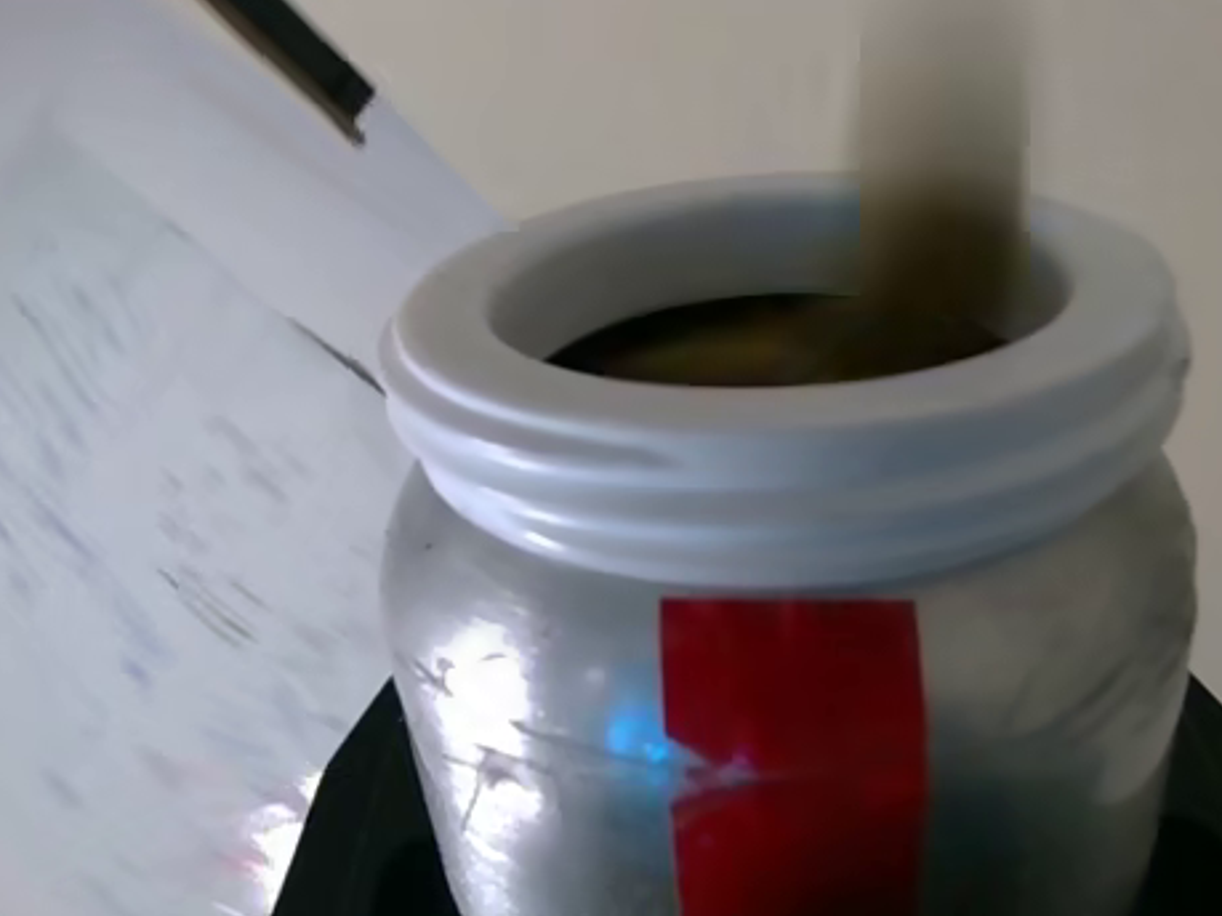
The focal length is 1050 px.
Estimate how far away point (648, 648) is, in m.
0.063
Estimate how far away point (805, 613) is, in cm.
6.2
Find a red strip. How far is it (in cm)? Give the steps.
Position in the image: (800, 701)
Edges: (680, 798), (925, 798)
Size in pixels = 925 - 680 = 245 px
Physical size ~ 1.5 cm
Depth = focal length * physical size / size in pixels = 1050 * 1.5 / 245 = 6.4 cm
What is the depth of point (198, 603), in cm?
58.3
